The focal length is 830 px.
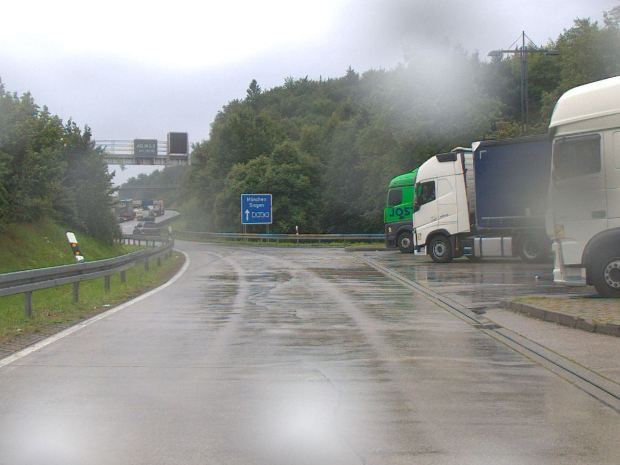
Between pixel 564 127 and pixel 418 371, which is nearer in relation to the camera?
pixel 418 371

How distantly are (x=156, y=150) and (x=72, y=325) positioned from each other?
50992 mm

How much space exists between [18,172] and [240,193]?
48168mm

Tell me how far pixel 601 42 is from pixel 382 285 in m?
23.4

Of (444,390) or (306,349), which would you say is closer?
(444,390)

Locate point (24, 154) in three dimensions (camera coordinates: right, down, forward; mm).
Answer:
(-7975, -2076, 23062)

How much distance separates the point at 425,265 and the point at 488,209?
349 cm

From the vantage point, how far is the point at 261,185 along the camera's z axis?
233ft

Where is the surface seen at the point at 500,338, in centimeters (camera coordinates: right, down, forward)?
(258, 137, 1129)

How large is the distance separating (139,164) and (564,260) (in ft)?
164

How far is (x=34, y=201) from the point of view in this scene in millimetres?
24740

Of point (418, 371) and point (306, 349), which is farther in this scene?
point (306, 349)

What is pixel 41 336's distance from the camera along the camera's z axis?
11.1 meters

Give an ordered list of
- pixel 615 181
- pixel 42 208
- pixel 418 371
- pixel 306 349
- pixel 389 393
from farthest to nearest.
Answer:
pixel 42 208 > pixel 615 181 > pixel 306 349 > pixel 418 371 > pixel 389 393

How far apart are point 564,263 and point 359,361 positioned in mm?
7556

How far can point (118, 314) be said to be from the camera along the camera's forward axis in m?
13.7

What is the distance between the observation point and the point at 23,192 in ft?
90.8

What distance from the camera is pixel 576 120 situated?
49.8 feet

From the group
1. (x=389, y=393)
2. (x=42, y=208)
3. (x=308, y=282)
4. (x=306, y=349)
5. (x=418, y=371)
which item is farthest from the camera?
(x=42, y=208)

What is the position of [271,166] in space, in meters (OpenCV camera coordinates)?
(-3.37, -5.49, 72.34)

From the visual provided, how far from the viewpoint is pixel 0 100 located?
24.0m

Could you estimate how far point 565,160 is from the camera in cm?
1528

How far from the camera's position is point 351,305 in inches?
617
